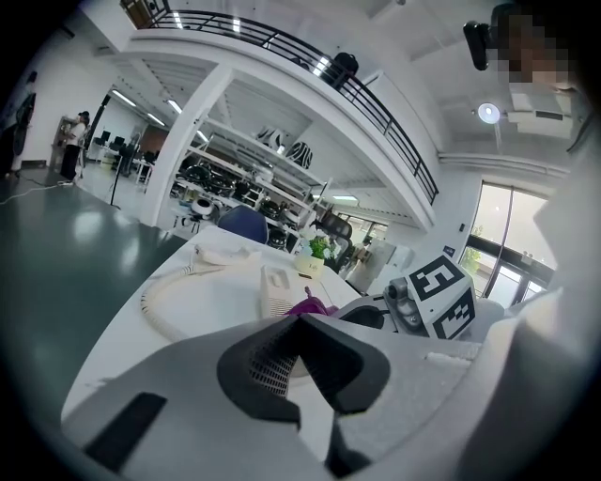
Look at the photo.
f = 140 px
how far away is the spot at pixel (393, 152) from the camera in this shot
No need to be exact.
about 189 cm

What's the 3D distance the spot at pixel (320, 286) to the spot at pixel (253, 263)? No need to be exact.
about 27 cm

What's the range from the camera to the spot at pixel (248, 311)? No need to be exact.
about 24 cm

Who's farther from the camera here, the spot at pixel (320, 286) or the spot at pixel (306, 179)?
the spot at pixel (306, 179)

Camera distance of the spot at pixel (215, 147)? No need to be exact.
about 492 cm

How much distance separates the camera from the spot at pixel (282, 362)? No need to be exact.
about 7 cm

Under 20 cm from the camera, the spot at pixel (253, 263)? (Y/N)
N

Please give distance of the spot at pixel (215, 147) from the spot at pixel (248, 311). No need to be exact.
about 714 cm

